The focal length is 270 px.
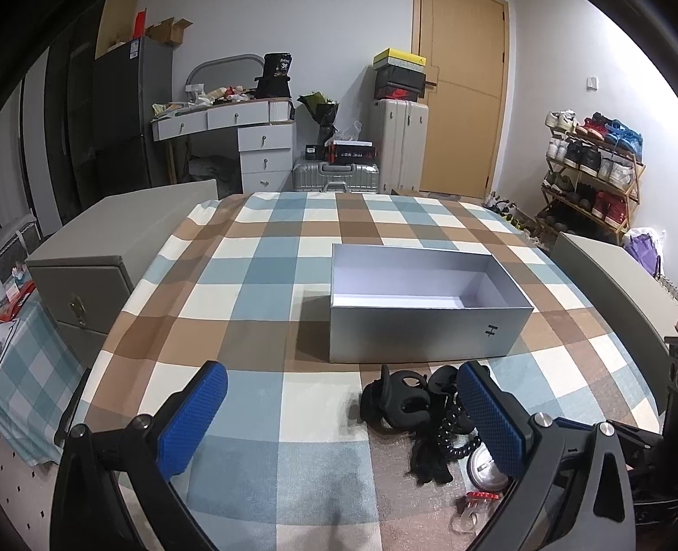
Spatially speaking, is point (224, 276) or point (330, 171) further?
point (330, 171)

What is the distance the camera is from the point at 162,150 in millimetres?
1497

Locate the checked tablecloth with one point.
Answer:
(262, 269)

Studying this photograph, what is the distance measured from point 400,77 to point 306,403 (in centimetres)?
182.6

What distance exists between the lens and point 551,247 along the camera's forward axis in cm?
128.4

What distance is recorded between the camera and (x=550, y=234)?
51.81 inches

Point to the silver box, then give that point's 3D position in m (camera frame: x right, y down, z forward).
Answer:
(422,335), at (0.067, 0.047, 0.206)

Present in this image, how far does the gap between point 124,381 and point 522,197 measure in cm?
252.1

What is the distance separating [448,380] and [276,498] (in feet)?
0.482

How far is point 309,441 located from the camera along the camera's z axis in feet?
0.538

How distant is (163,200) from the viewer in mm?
465

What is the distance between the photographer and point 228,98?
133.9 centimetres

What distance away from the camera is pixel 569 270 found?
0.396 metres

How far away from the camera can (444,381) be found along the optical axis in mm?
176

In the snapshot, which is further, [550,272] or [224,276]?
[550,272]

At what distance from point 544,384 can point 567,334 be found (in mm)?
112

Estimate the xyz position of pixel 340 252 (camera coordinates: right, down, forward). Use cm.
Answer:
(0.1, -2.3, 27.2)

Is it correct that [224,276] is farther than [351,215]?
No

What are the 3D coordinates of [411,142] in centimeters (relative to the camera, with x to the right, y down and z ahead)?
(44.4, -83.4, 148.8)
